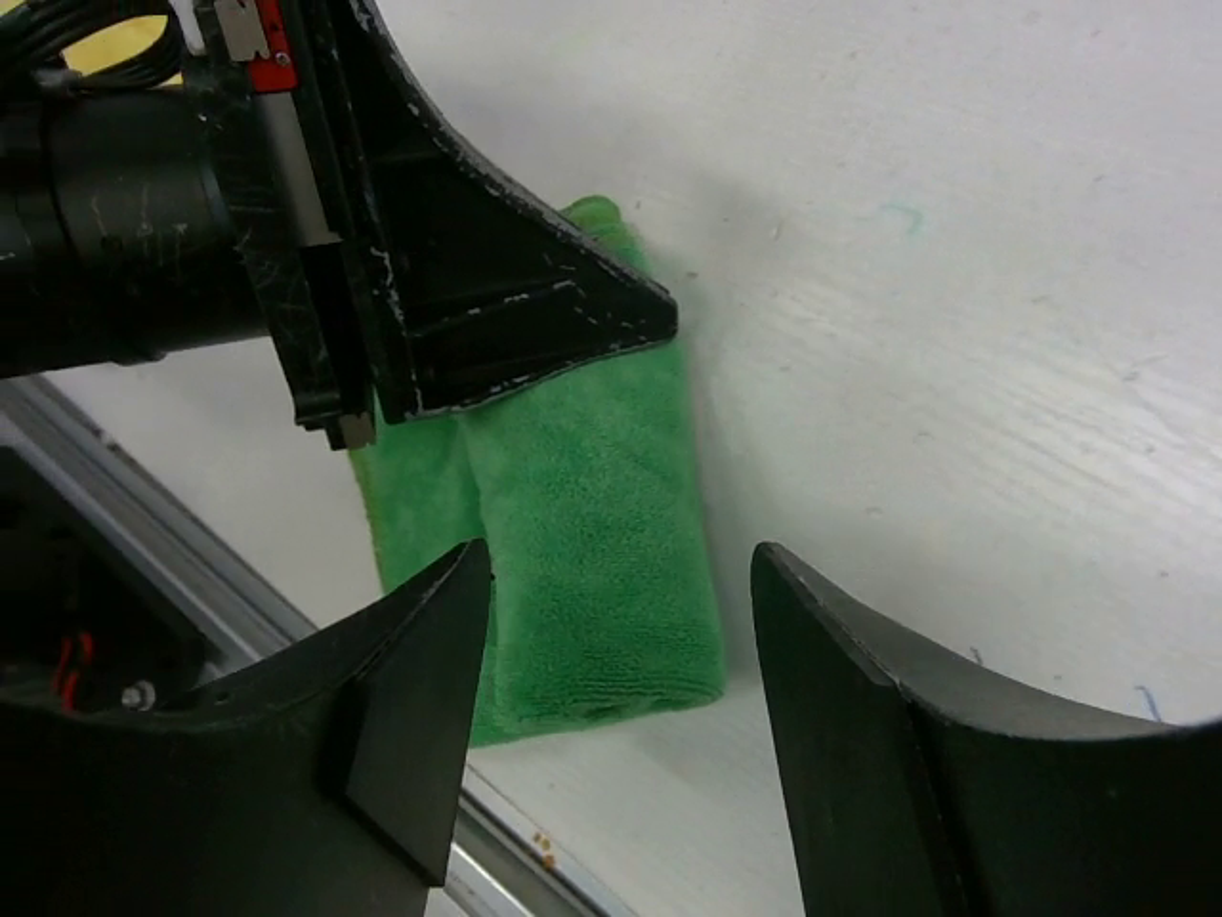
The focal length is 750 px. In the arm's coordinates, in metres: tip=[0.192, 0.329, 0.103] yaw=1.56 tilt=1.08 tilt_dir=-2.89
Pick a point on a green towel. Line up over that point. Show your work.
Green towel: pixel (592, 516)
Where the gripper would land: (707, 564)
Offset right in the picture ≈ -0.026 m
Offset up in the picture ≈ 0.012 m
Picture right, in the arm's axes = (cos(yaw), sin(yaw)) = (cos(1.56), sin(1.56)) = (0.011, 1.000)
Picture up, in the arm's axes = (-sin(yaw), cos(yaw)) = (-1.000, 0.011)
Move = offset right × picture right + offset up × picture up = -0.026 × (0.011, 1.000) + 0.012 × (-1.000, 0.011) = (-0.012, -0.026) m
New position = tip + move = (0.192, 0.329) + (-0.012, -0.026) = (0.180, 0.303) m
Length of the move = √((-0.012)² + (-0.026)²) = 0.029 m
Lined up to begin with (within 0.02 m)? 0.029 ≥ 0.02, so no
